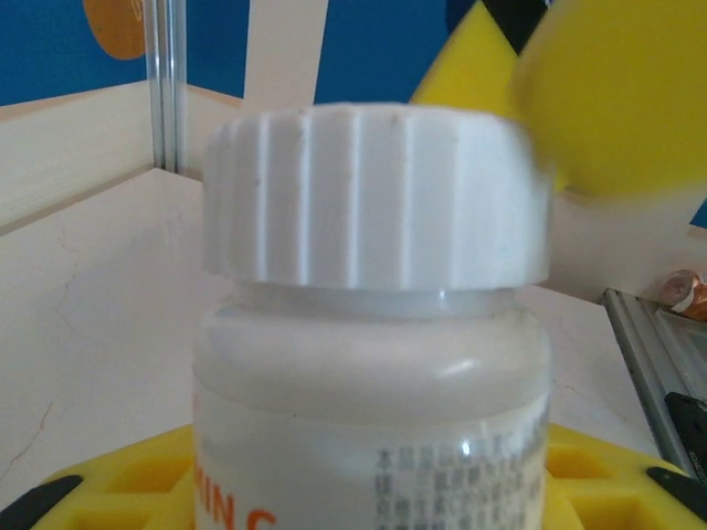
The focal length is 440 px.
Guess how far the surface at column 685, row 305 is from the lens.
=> 574 mm.
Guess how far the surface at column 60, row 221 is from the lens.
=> 518 mm.
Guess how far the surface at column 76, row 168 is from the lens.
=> 566 mm.
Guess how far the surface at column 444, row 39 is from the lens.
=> 551 mm.
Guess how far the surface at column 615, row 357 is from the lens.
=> 501 mm.
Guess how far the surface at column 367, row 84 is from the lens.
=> 602 mm.
